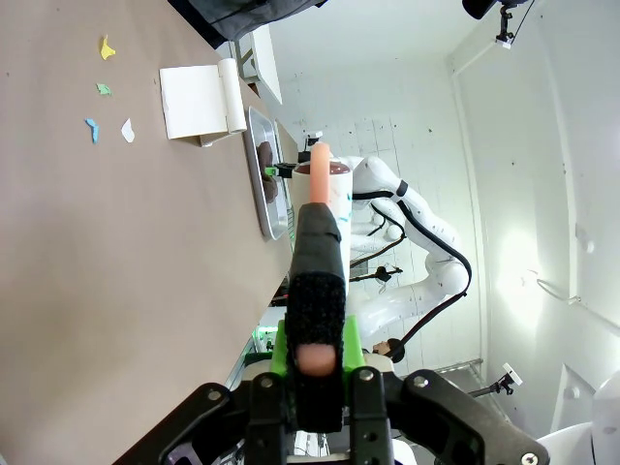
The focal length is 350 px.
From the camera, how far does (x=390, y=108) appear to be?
418.3 centimetres

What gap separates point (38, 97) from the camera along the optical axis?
0.19 metres

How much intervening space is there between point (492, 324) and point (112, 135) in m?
4.52

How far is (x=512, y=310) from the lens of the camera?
335.5cm

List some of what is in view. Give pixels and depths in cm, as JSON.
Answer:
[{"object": "table", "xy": [117, 292], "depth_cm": 28.0}]

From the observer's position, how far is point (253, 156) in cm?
85.9

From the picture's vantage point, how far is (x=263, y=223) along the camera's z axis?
89.9cm

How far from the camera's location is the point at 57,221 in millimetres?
213

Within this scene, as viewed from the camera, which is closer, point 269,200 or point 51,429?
point 51,429

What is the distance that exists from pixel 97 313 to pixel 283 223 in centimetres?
93.8

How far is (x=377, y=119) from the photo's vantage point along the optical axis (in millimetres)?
4235

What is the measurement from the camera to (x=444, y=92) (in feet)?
13.21

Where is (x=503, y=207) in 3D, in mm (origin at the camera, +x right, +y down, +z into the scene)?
(1956, -454, 3304)

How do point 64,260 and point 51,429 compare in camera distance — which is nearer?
point 51,429

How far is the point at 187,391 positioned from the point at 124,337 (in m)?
0.13

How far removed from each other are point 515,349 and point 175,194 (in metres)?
3.90

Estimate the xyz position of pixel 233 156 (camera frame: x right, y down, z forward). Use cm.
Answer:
(-18.1, -20.6, 72.8)

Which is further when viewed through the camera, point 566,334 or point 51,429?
point 566,334
